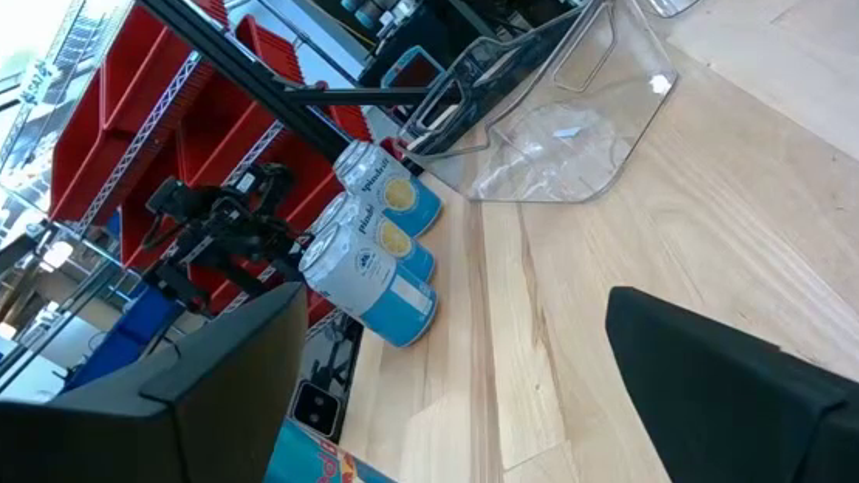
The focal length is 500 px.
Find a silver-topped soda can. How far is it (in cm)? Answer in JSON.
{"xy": [356, 274], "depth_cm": 42.8}
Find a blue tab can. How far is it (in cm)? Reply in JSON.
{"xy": [308, 463], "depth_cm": 23.9}
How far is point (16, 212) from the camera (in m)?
3.651
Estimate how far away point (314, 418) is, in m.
0.453
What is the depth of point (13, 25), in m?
3.488
